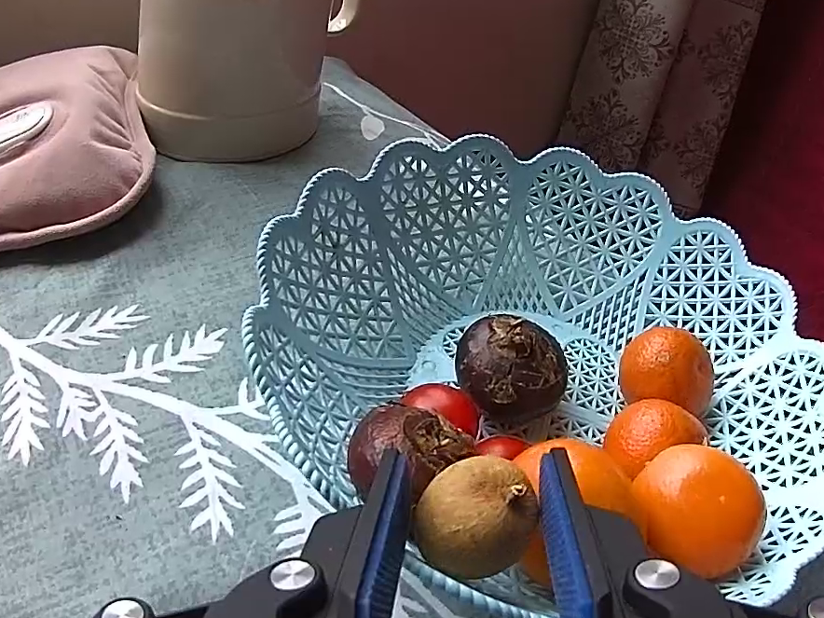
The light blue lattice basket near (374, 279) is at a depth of 22.5 cm.
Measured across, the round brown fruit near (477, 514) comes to 2.8 cm.
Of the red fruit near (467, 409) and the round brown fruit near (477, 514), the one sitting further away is the red fruit.
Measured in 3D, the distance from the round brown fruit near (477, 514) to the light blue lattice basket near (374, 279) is 12.9 cm.
